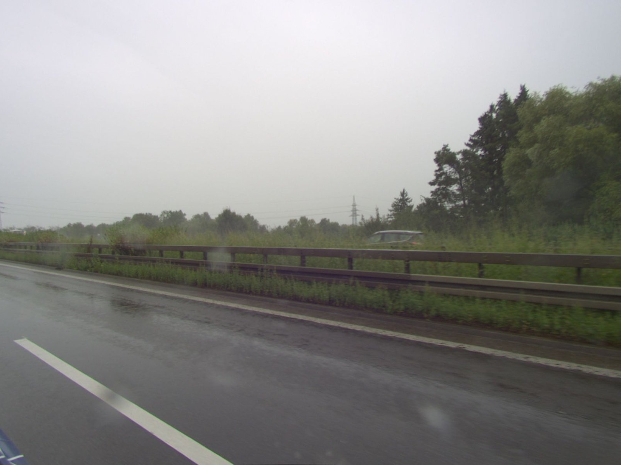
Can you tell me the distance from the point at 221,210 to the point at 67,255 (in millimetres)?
30390

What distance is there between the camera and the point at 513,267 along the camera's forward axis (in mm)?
6940

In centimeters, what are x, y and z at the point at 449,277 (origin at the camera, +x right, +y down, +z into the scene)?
(233, 74, 667)

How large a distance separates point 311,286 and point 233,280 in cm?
239

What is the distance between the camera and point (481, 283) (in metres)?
6.39

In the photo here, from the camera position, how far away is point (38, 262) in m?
20.1

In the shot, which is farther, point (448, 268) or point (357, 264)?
point (357, 264)

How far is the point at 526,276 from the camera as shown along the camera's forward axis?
6.54 metres

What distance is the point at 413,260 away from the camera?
7.95m

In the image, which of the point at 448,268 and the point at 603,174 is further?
the point at 603,174

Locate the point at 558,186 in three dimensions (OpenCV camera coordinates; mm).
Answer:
(19576, -3500, 31735)

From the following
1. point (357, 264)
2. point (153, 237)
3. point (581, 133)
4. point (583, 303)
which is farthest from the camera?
point (581, 133)

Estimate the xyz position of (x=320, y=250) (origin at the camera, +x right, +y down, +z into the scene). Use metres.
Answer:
(0.21, 0.38, 8.62)

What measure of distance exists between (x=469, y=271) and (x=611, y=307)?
81.5 inches

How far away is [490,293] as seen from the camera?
621 centimetres

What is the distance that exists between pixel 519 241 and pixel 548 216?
23.2 meters

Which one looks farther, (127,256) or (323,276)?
(127,256)

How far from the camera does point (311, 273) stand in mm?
8656

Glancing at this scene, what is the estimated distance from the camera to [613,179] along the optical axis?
88.3ft

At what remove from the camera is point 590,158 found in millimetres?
27850

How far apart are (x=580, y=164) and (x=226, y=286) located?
2948 cm

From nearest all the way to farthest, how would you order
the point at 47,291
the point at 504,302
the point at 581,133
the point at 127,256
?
the point at 504,302 → the point at 127,256 → the point at 47,291 → the point at 581,133

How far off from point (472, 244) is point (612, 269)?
2.43 meters
